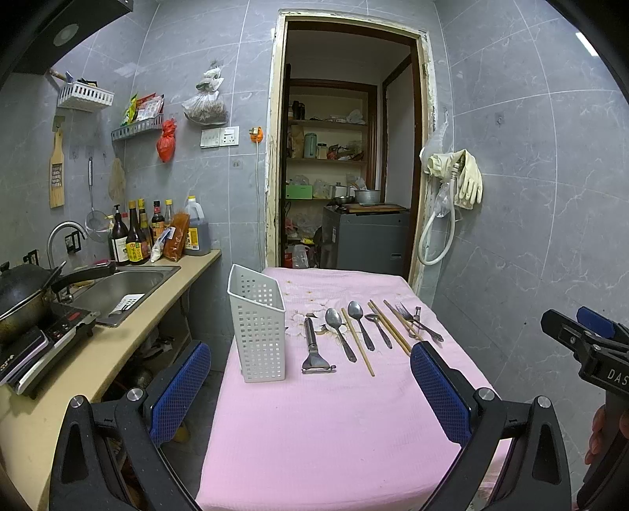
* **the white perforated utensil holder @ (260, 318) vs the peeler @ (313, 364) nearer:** The white perforated utensil holder
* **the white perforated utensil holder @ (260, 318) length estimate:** 19 cm
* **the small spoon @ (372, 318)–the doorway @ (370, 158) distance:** 194 cm
